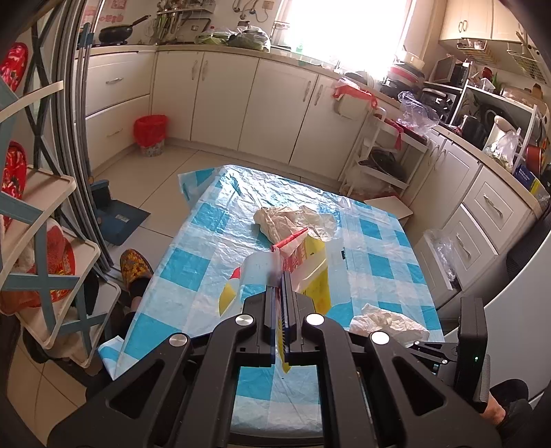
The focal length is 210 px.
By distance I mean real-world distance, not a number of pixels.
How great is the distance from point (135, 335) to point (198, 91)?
1.425m

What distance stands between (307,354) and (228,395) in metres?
0.032

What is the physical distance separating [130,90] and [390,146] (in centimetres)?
171.2

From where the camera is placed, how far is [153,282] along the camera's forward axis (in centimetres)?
23.5

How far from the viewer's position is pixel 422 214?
96.7 centimetres

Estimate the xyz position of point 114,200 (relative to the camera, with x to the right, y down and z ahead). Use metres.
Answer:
(-0.792, -0.118, 0.836)

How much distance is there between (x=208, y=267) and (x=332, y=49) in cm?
186.5

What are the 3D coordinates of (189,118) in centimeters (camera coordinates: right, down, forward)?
(-58.5, -73.0, 126.1)

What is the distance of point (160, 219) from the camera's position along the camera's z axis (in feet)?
2.870

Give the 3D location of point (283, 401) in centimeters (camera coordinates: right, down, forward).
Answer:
(1.1, 19.0, 16.9)

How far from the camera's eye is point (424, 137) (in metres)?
0.936

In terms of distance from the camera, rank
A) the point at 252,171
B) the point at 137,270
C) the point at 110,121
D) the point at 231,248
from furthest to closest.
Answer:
the point at 110,121 > the point at 137,270 > the point at 252,171 > the point at 231,248

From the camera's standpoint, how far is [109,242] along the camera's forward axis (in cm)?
68.6

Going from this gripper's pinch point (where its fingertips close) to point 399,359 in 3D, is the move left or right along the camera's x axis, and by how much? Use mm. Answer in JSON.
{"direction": "right", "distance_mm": 43}

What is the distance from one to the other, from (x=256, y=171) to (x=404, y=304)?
436 millimetres

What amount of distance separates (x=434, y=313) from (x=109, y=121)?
158.1cm

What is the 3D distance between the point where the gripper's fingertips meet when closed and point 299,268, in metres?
0.029

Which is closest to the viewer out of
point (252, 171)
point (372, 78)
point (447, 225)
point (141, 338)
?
point (141, 338)

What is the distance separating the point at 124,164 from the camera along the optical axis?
1092 millimetres

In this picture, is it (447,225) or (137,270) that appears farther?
(447,225)

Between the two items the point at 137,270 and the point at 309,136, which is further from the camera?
the point at 309,136

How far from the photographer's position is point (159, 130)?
3.773ft

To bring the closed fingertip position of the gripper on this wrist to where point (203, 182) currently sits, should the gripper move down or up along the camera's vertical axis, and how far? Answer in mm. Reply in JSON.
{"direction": "up", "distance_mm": 145}

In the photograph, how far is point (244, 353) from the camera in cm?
6.5

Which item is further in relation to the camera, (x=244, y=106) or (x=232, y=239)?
(x=244, y=106)

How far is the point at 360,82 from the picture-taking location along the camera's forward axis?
1100 mm

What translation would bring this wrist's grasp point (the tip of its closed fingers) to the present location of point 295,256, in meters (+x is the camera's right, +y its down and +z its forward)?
(0.016, -0.011, 0.023)
